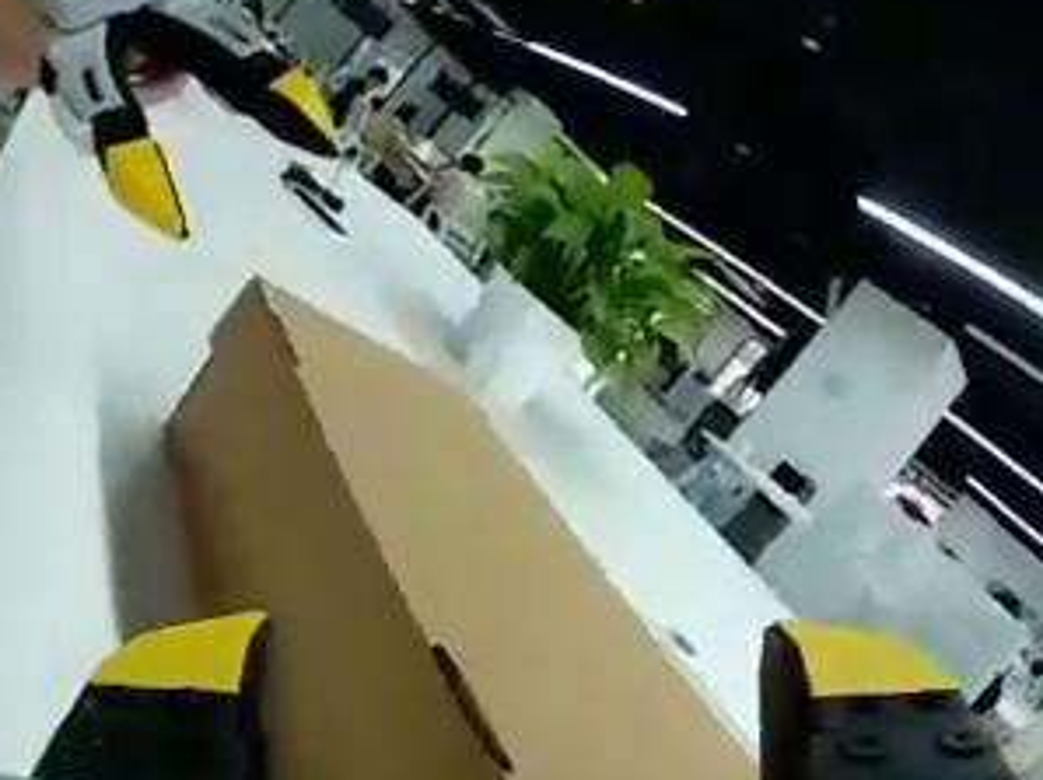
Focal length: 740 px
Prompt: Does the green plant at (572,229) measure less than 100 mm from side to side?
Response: No.

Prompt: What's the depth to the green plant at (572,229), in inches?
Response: Approximately 34 in.

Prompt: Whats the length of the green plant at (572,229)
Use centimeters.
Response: Roughly 34 cm at its longest.

